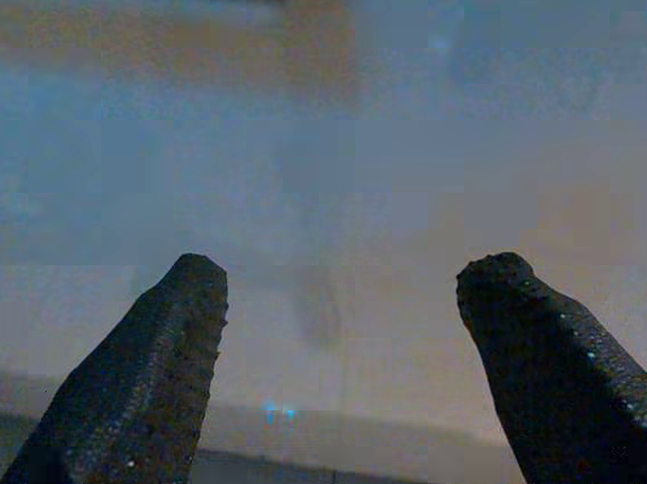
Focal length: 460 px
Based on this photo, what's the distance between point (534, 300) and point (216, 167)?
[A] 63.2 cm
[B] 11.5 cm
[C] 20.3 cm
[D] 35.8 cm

B

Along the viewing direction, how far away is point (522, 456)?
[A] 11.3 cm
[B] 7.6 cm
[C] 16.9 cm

B

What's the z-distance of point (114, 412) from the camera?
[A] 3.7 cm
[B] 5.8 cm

B

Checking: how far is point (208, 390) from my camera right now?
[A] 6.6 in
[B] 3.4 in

B

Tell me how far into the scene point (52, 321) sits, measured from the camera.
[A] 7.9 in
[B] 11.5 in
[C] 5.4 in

B

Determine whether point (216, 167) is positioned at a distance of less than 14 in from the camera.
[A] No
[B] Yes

B

